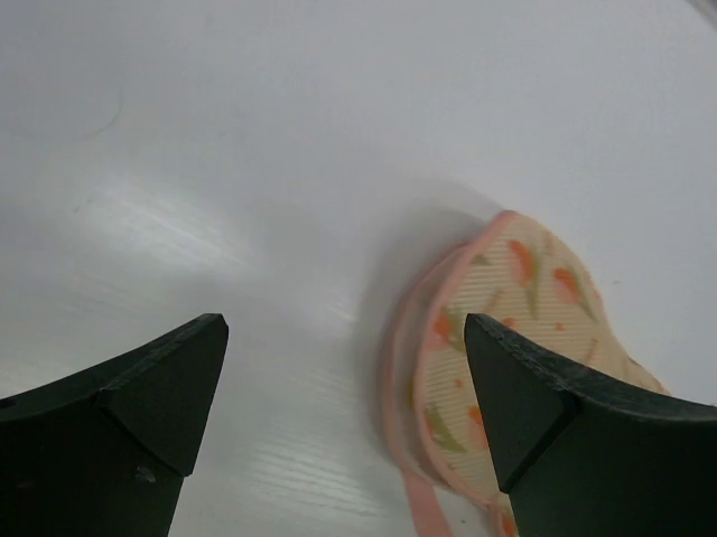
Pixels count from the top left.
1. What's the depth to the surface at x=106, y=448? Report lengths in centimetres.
8 centimetres.
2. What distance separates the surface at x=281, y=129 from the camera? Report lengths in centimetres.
28 centimetres.
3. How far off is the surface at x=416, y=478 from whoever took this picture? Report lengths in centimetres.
29 centimetres.
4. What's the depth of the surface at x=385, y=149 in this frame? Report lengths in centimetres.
30 centimetres.
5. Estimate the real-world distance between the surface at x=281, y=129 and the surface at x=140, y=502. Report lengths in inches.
9 inches.
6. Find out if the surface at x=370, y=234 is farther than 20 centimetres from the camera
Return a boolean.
True
